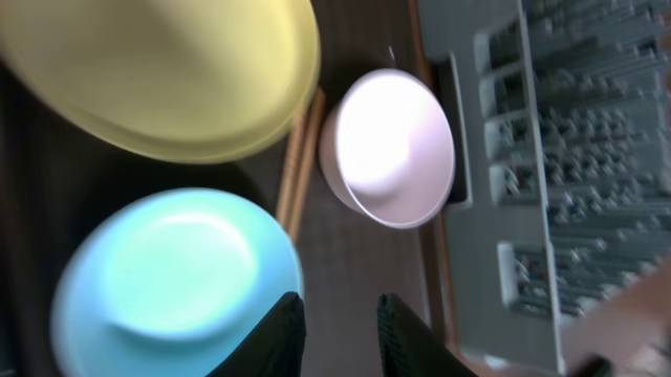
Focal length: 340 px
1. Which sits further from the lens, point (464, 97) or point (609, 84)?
Point (609, 84).
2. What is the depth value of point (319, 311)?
271 mm.
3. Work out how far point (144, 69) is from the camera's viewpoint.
214 mm.
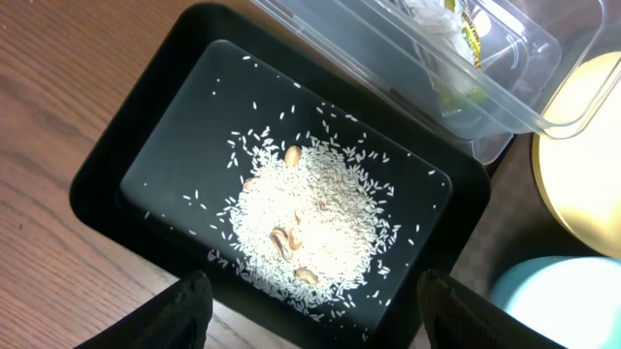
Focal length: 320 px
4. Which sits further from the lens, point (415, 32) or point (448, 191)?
Point (448, 191).
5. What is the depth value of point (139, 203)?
258 mm.
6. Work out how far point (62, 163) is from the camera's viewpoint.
258 mm.
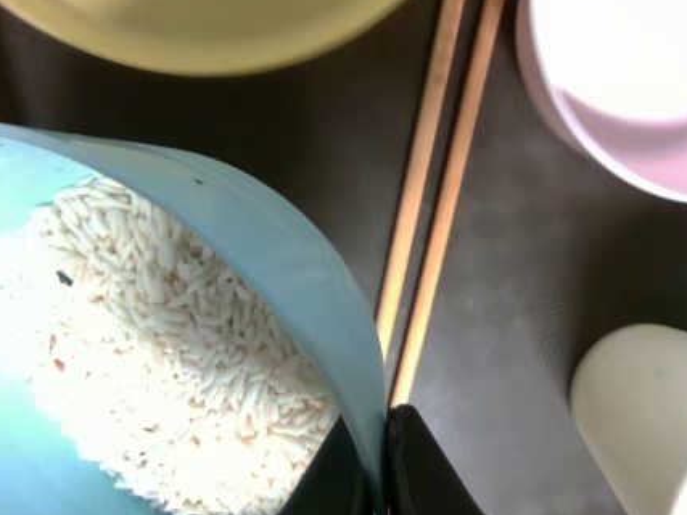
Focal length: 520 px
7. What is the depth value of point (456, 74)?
182 mm.
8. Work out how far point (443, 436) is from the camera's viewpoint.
210 mm.
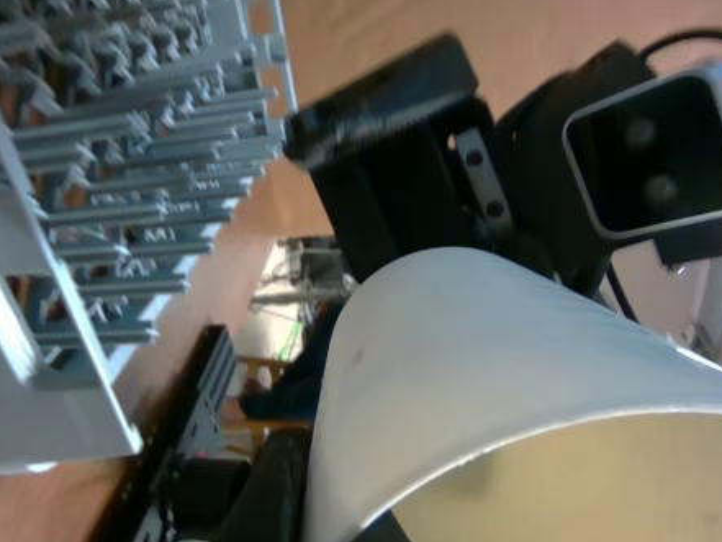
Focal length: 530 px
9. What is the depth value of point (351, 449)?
77 mm.
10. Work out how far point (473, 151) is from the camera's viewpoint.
194 mm.
